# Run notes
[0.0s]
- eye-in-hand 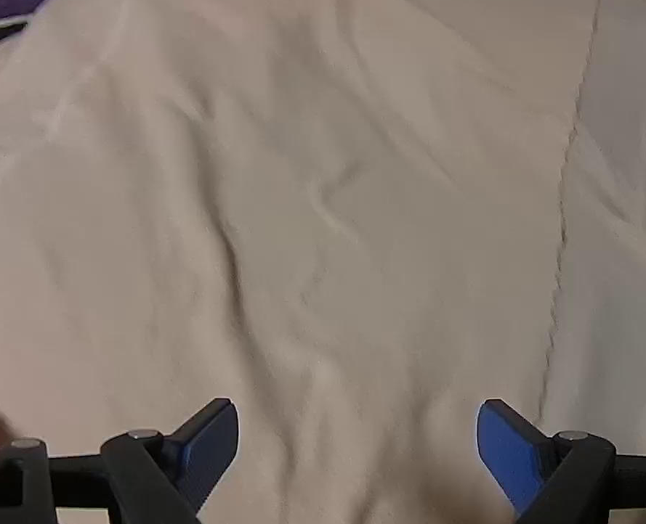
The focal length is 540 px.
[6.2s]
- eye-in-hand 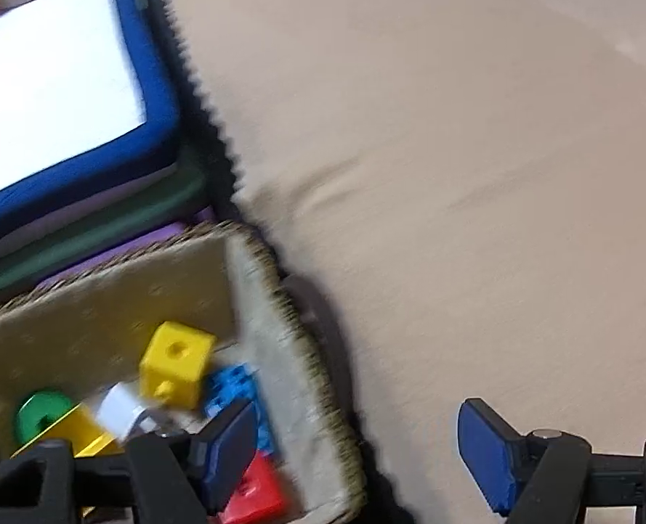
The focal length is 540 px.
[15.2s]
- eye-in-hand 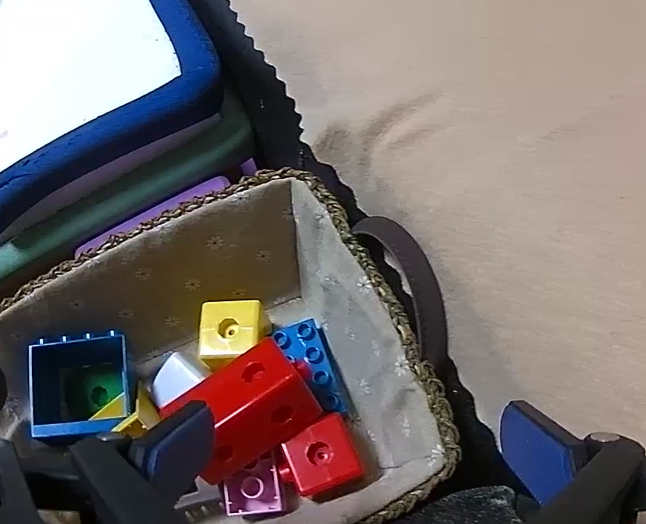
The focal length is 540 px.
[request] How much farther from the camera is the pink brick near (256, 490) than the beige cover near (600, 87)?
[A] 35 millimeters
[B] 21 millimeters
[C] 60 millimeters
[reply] [C]
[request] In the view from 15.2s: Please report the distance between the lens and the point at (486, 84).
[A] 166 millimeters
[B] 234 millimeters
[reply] [B]
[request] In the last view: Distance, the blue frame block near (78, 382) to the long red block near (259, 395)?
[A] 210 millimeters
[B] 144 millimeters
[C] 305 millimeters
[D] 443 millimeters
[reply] [B]
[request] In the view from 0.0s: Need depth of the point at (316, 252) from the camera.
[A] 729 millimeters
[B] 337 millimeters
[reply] [B]
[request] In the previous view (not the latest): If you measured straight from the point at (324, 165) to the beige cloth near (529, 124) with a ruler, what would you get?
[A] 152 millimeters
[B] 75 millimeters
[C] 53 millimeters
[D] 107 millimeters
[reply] [D]
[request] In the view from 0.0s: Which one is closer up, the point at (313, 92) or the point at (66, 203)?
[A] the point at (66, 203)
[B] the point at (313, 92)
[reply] [A]
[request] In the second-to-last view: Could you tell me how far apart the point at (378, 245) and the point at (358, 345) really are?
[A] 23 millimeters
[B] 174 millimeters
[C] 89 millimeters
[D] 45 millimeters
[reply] [D]
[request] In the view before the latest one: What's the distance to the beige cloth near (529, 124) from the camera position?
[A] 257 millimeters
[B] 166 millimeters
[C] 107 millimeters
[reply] [A]
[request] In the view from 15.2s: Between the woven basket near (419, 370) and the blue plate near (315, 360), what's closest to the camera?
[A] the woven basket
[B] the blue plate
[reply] [A]
